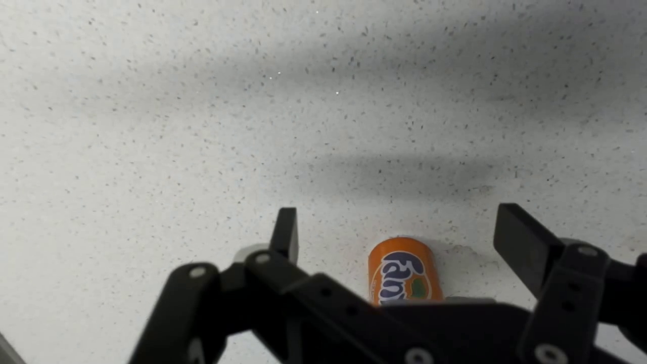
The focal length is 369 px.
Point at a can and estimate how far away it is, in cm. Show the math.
Position in the image: (401, 271)
Edge pixels: (368, 272), (436, 267)
Size in pixels = √((436 − 368)² + (272 − 267)²) = 68 px
Physical size ≈ 5.5 cm
Distance = focal length × physical size / size in pixels = 369 × 5.5 / 68 = 29.8 cm
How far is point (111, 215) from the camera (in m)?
0.33
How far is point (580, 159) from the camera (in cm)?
26.3
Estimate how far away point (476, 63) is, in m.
0.24
